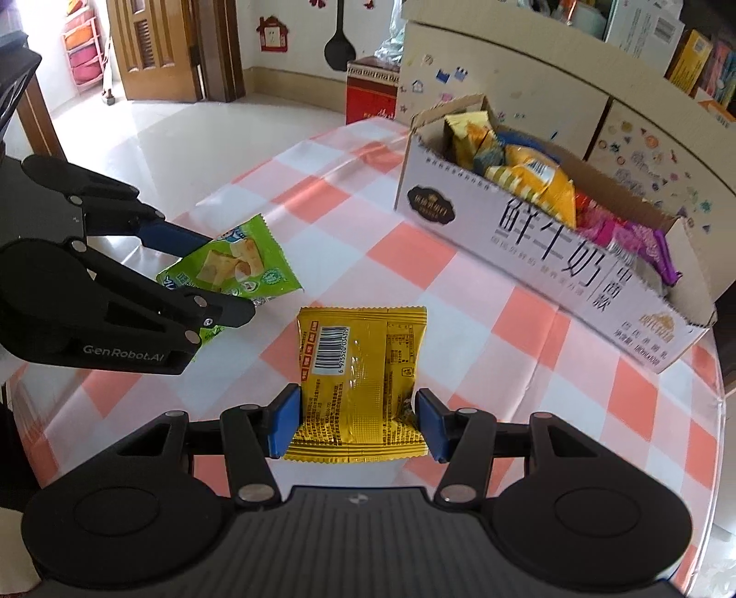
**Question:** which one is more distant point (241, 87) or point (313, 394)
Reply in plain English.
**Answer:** That's point (241, 87).

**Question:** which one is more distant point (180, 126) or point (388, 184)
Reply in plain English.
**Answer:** That's point (180, 126).

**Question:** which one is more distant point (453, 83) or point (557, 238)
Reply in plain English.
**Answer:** That's point (453, 83).

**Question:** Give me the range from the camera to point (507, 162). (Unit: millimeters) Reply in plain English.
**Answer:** Depth: 259 mm.

